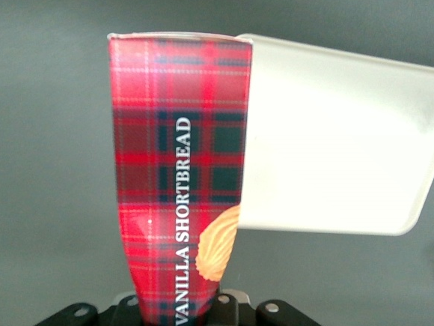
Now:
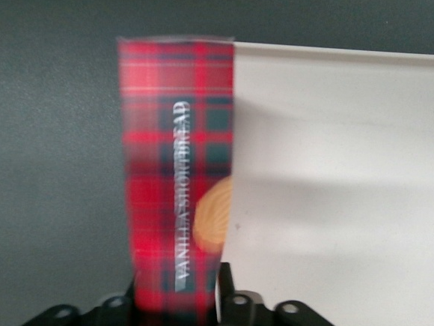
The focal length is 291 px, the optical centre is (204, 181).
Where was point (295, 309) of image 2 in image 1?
on the gripper
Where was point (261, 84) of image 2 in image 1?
[277, 61]
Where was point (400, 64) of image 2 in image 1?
[350, 58]
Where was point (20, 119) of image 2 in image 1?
hidden
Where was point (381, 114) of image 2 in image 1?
[336, 84]
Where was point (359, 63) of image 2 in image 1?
[329, 55]
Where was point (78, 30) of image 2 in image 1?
[183, 19]
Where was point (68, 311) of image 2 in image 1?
on the gripper
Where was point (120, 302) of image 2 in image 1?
on the gripper
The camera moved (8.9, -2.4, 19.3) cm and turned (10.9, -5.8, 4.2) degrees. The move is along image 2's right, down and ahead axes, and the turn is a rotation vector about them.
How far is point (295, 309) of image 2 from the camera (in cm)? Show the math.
In image 1: it moves with the camera, so can't triangulate
Depth ~ 10.5 cm
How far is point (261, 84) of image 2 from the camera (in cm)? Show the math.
In image 1: (277, 61)
Lens distortion: small
With the camera's turn undone = (277, 61) rotated by (-10.9, 5.8, -4.2) degrees = (297, 113)
Parallax in x = 297 - 261 = 36 px
Pixels from centre = 297 - 204 = 93 px
Depth = (focal length * move right - pixels from centre * move ahead) / parallax = (291 * 8.9 - 93 * 19.3) / 36 = (2589.9 - 1794.9) / 36 = 795 / 36 = 22.1 cm
